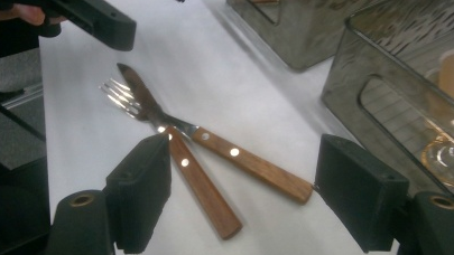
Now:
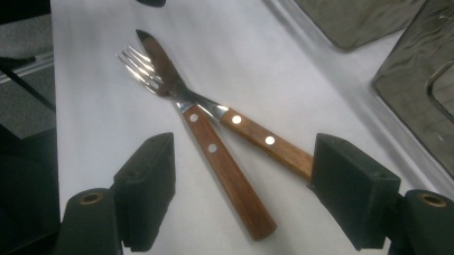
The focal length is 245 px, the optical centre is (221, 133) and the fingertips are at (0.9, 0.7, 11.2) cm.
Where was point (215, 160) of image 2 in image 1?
[187, 173]
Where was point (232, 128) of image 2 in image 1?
[202, 143]
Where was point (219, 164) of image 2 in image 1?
[191, 176]
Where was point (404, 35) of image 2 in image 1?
[335, 58]
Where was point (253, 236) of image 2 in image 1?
[223, 236]
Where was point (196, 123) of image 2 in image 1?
[171, 142]
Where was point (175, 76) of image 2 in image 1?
[152, 102]
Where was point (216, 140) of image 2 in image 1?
[189, 155]
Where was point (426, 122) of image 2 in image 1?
[363, 129]
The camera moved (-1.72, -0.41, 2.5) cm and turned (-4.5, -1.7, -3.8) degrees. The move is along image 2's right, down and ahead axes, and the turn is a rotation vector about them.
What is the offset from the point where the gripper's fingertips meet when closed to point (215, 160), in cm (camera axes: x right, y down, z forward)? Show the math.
Same point in image 1: (187, 173)
Lens distortion: small
With the camera's turn undone = (187, 173) rotated by (4.5, 1.7, 3.8) degrees = (193, 151)
Parallax in x = 193 − 215 = -22 px
Pixels from centre = 193 − 221 = -28 px
Depth = (focal length × move right − pixels from centre × move ahead) / parallax = (245 × (-1.72) − (-28) × 2.5) / (-22) = (-421.4 − (-70)) / (-22) = -351.4 / (-22) = 16.0 cm
Right of the camera = (x − centre x) × depth / focal length = (215 − 221) × 16.0 / 245 = -0.4 cm
Down from the camera = (y − centre y) × depth / focal length = (160 − 133) × 16.0 / 245 = 1.8 cm
Offset = (right, down, depth) − fingertips = (-0.4, 1.8, 16.0) − (0.9, 0.7, 11.2) = (-1.3, 1.1, 4.8) cm
Would closing now pinch that exact spot? no
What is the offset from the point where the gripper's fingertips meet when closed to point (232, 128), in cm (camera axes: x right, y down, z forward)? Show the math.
Same point in image 1: (202, 143)
Lens distortion: small
With the camera's turn undone = (202, 143) rotated by (4.5, 1.7, 3.8) degrees = (209, 123)
Parallax in x = 209 − 232 = -23 px
Pixels from centre = 209 − 221 = -12 px
Depth = (focal length × move right − pixels from centre × move ahead) / parallax = (245 × (-1.72) − (-12) × 2.5) / (-23) = (-421.4 − (-30)) / (-23) = -391.4 / (-23) = 17.0 cm
Right of the camera = (x − centre x) × depth / focal length = (232 − 221) × 17.0 / 245 = 0.8 cm
Down from the camera = (y − centre y) × depth / focal length = (128 − 133) × 17.0 / 245 = -0.3 cm
Offset = (right, down, depth) − fingertips = (0.8, -0.3, 17.0) − (0.9, 0.7, 11.2) = (-0.1, -1.0, 5.8) cm
Would closing now pinch that exact spot? no
